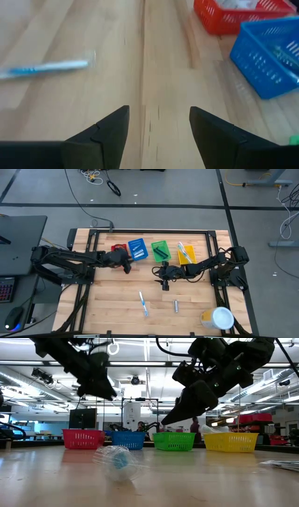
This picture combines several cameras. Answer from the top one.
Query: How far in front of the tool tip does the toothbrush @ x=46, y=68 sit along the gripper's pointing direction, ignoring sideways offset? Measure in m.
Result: Still 0.088 m.
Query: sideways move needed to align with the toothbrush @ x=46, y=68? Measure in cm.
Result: Roughly 13.8 cm to the left.
